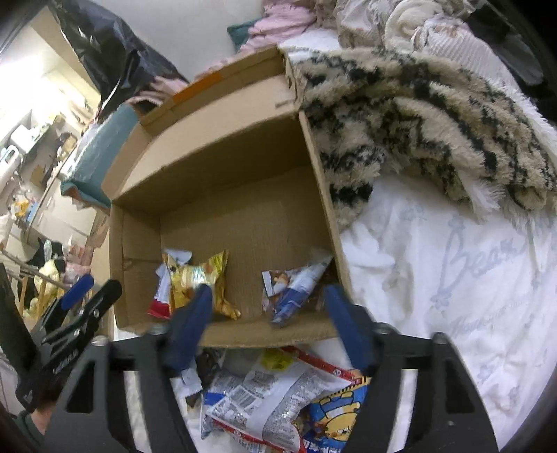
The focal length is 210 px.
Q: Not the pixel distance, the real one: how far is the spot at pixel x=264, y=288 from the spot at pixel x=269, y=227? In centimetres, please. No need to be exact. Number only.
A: 7
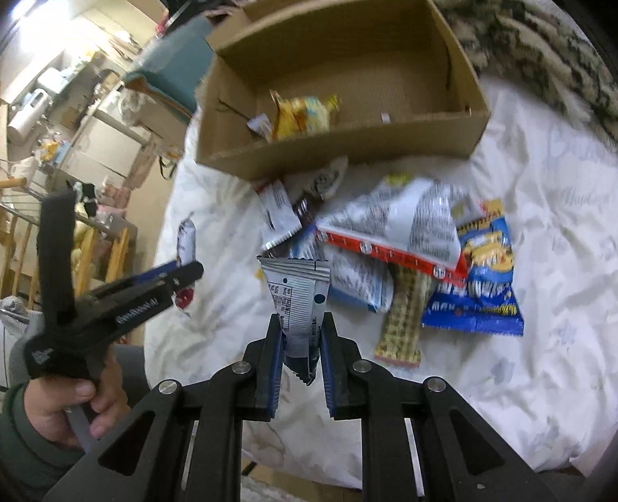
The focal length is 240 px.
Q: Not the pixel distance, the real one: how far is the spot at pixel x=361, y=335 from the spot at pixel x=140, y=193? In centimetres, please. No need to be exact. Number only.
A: 218
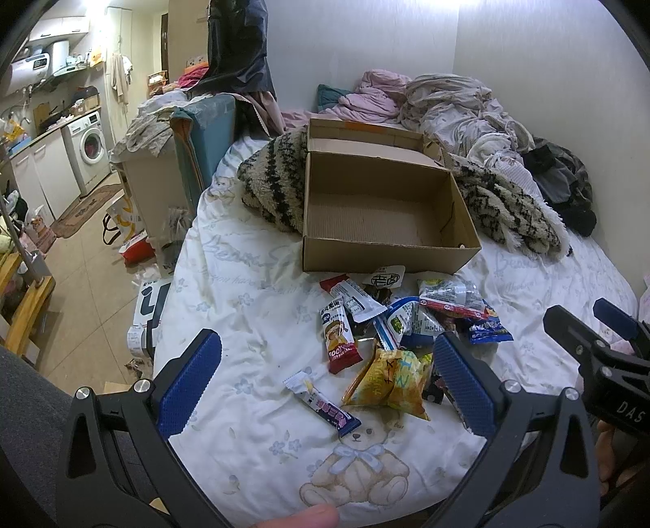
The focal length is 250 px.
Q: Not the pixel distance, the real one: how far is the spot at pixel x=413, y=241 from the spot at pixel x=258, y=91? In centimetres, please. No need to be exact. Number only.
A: 86
